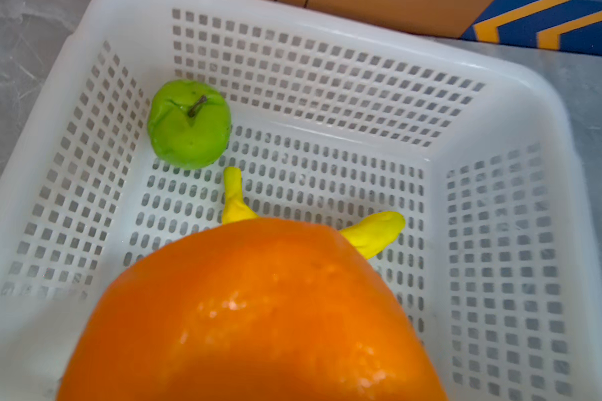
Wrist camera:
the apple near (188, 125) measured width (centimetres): 6.3
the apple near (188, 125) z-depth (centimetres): 25.0
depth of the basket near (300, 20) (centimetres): 24.7
